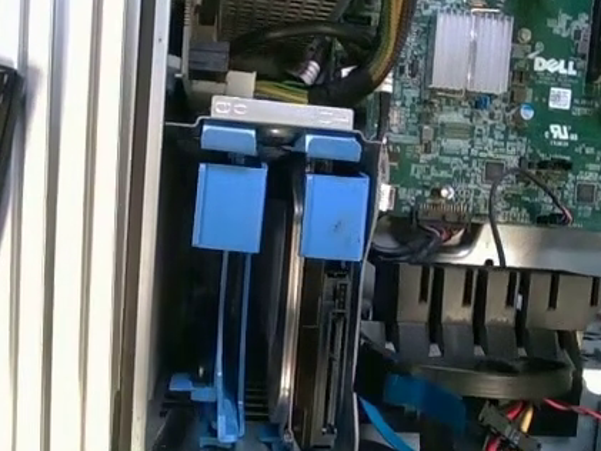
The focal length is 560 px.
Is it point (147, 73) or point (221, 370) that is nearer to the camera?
point (147, 73)

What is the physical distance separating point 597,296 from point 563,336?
0.079 feet

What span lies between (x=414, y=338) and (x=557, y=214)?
135 millimetres

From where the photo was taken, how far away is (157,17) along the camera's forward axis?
15.5 cm

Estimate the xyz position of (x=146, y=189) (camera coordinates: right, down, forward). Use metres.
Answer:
(-0.044, -0.010, 0.157)

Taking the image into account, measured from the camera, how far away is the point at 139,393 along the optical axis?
0.16 meters

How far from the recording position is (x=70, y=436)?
329mm

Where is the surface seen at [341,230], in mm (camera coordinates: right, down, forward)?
(13, 2, 180)

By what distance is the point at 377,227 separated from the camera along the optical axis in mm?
329

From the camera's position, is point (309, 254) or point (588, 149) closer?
point (309, 254)

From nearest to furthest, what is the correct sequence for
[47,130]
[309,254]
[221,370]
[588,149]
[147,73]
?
[147,73]
[309,254]
[221,370]
[47,130]
[588,149]

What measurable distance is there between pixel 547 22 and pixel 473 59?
0.183 ft

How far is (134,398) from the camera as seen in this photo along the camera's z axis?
158 mm

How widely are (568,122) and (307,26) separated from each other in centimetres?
19.0

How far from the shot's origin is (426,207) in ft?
1.06

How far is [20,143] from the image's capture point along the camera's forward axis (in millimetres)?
314

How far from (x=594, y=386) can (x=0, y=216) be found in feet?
1.06

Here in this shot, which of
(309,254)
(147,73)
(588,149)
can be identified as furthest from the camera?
(588,149)

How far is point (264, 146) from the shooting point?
0.616ft

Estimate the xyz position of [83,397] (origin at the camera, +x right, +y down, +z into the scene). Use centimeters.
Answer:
(-13.1, 10.4, 32.8)

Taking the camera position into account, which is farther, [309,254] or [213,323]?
[213,323]

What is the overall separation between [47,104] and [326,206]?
21.5 cm

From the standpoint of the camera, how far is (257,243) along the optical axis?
0.18 meters
